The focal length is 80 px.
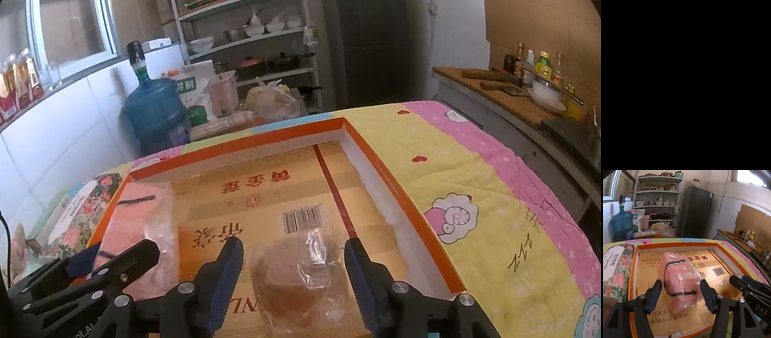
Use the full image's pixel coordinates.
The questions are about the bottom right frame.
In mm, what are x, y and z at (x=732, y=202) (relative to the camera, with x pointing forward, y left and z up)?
(1216, -973, 1098)

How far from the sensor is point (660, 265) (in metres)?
0.139

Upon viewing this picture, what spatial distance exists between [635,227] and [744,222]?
1.750 metres

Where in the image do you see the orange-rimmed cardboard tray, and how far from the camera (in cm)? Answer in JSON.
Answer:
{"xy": [677, 244], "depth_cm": 24.8}

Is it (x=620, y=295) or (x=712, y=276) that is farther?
(x=712, y=276)

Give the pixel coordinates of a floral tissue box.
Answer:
(610, 268)

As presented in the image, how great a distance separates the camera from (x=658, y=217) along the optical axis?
1.664m

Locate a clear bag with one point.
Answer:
[680, 281]

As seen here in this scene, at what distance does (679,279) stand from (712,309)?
6.0cm

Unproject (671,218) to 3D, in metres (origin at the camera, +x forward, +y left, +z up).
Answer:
(1.717, 0.359, 0.843)

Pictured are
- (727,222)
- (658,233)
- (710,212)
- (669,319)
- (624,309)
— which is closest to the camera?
(624,309)

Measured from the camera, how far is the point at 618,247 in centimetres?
13.2

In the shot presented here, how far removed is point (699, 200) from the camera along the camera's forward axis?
1.420m

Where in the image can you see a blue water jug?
(622, 224)

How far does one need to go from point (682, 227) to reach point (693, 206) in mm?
579

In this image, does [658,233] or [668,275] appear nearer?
[668,275]

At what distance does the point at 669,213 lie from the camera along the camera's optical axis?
1.803 m

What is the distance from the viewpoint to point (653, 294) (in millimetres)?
74

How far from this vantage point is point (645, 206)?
1.311 meters

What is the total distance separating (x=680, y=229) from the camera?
1975 millimetres

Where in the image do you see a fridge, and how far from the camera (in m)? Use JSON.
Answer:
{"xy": [696, 213], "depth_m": 1.625}

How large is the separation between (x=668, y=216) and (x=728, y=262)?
1764 mm
